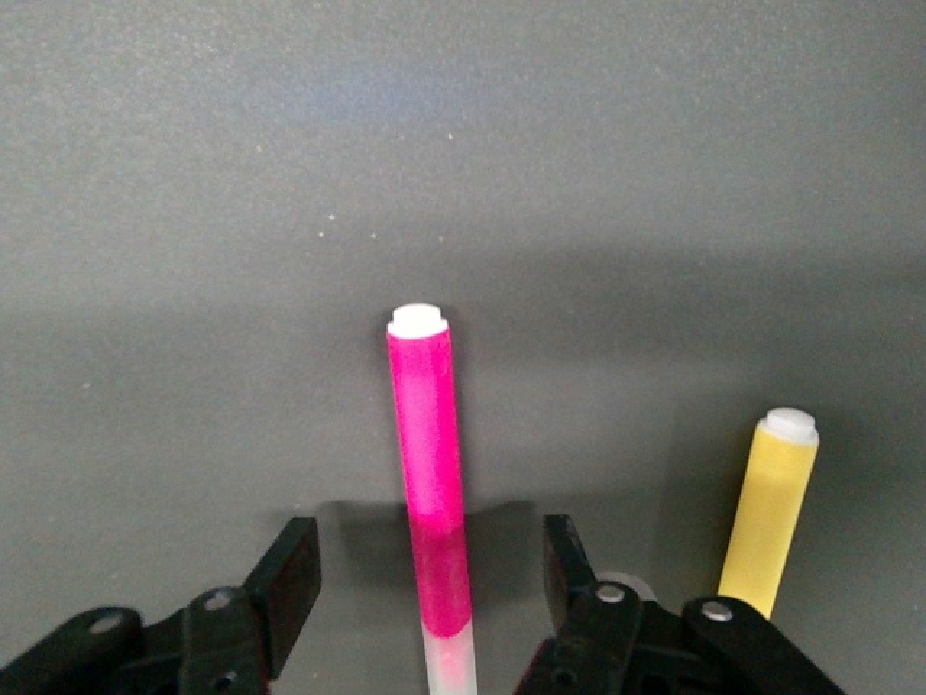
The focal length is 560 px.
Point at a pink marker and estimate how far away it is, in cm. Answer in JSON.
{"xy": [428, 464], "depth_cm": 15.3}
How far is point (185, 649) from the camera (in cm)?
9.6
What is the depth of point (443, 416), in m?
0.15
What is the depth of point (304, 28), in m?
0.13
